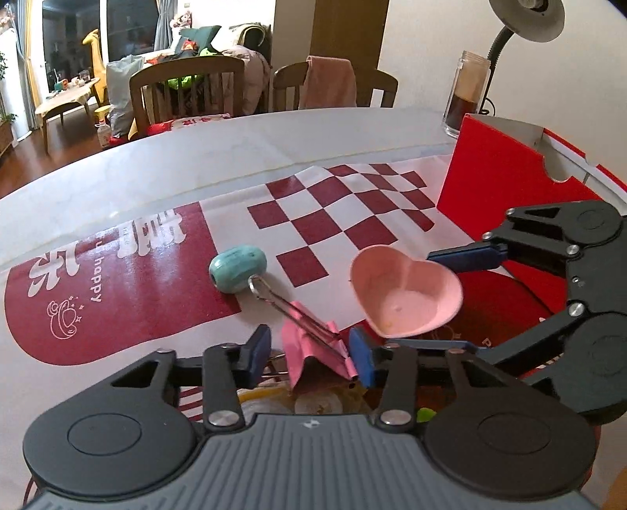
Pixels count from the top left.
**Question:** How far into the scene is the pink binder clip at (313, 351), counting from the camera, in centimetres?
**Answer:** 12.4

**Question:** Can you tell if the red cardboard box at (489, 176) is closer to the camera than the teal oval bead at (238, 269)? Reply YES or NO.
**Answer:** NO

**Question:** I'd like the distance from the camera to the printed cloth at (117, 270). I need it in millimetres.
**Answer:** 191

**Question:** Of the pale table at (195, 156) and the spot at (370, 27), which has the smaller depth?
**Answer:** pale table at (195, 156)

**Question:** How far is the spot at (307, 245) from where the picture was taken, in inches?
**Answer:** 9.0

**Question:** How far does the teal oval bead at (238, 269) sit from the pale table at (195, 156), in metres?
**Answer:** 0.210

